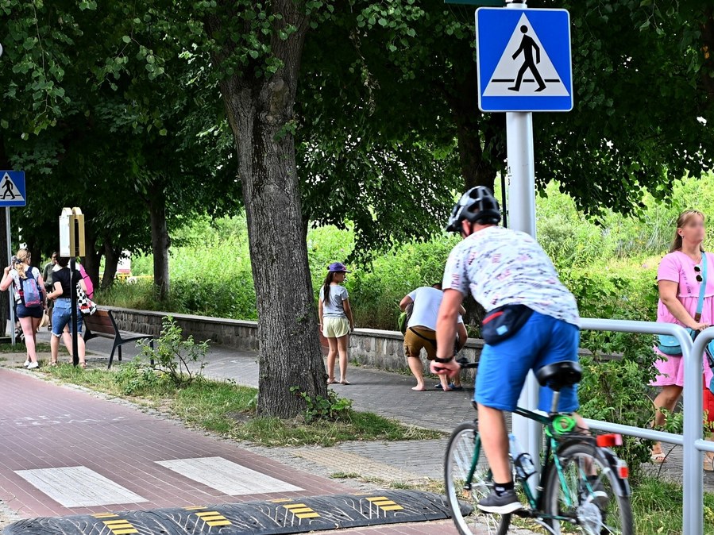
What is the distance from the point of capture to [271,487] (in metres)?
7.94

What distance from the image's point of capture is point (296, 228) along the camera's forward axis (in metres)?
10.7

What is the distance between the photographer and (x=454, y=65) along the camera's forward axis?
14.5 metres

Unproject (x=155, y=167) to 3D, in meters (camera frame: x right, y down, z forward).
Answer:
(-4.00, -1.99, 23.10)

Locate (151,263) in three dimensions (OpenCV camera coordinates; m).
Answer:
(-9.20, -0.16, 52.11)

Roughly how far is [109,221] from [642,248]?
581 inches

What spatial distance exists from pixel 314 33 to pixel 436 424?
4.77 meters

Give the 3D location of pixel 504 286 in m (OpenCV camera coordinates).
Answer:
(0.66, 0.09, 5.19)

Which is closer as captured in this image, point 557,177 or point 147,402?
point 147,402

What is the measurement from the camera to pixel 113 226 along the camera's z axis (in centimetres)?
3240

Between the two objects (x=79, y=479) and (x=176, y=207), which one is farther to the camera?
(x=176, y=207)

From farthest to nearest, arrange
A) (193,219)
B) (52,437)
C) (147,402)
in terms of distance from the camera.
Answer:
(193,219)
(147,402)
(52,437)

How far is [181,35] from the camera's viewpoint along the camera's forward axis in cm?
1044

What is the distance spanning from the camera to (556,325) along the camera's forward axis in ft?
16.9

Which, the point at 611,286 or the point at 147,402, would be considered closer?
the point at 147,402

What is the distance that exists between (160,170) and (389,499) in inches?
662

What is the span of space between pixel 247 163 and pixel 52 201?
1966cm

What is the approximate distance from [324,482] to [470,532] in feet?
7.50

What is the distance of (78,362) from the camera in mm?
17435

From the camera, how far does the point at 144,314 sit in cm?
2427

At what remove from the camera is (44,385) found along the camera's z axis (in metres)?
15.0

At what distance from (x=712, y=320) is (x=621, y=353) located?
58.6 inches

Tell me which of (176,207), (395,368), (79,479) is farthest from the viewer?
(176,207)
